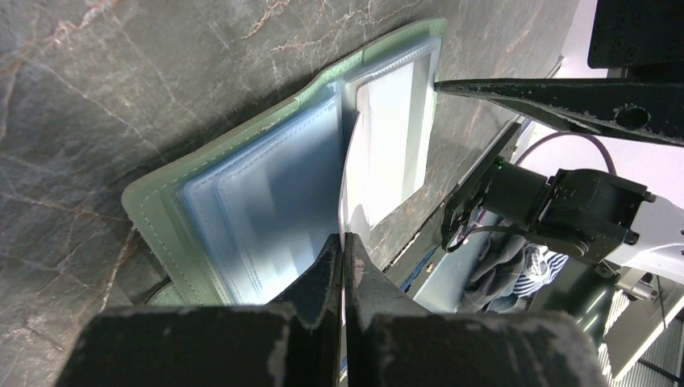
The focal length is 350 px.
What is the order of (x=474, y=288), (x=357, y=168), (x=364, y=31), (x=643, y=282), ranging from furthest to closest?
1. (x=643, y=282)
2. (x=474, y=288)
3. (x=357, y=168)
4. (x=364, y=31)

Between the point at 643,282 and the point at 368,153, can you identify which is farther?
the point at 643,282

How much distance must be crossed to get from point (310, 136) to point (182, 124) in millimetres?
44

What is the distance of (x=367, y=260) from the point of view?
10.6 centimetres

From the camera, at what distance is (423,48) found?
0.15 meters

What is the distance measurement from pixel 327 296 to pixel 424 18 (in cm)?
14.7

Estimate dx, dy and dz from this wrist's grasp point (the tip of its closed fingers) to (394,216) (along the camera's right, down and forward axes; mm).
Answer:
(35, -3, 100)

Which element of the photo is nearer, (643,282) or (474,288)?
(474,288)

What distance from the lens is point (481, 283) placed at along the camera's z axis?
2.433 ft

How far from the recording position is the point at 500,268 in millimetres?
735

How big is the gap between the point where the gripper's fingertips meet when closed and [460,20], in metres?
0.15

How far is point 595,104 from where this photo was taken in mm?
132

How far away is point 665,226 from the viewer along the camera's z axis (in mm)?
315

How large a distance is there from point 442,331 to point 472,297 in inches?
31.13

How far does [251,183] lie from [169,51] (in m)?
0.04

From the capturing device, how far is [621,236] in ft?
1.03

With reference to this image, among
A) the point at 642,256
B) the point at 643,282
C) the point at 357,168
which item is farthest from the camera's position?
the point at 643,282

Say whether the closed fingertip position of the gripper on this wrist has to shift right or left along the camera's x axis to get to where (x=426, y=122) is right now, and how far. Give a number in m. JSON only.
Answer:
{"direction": "right", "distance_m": 0.044}

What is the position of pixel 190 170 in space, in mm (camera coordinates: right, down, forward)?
(-44, -7, 97)

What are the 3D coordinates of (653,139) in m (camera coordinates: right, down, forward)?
(0.113, -0.020, 0.127)

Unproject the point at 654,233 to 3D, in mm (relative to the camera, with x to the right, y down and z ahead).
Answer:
(279, 35, 314)

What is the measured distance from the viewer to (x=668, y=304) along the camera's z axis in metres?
0.77

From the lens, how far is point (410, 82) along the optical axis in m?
0.16

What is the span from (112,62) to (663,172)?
745 mm

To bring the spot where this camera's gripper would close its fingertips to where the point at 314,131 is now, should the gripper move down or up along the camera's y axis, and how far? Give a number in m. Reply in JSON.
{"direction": "up", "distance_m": 0.041}

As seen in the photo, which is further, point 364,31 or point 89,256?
point 364,31

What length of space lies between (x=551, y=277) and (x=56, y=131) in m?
0.94
